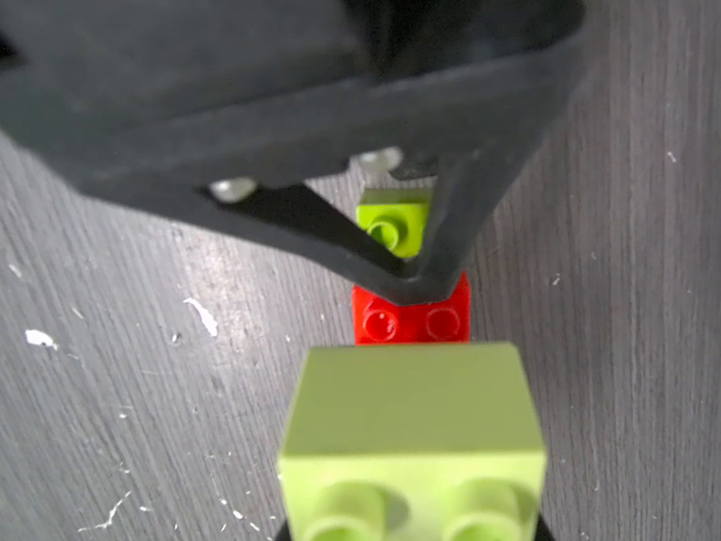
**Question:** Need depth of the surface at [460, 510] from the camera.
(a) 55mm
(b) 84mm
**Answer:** a

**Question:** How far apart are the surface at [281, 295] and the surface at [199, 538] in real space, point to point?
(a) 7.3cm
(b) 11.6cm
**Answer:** b

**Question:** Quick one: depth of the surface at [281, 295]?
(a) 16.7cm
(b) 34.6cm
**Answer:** a

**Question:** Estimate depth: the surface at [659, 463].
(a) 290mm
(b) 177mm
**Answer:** b

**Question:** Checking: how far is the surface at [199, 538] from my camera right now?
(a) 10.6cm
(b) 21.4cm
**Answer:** b

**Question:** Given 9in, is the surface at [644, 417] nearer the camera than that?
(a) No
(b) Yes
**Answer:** b

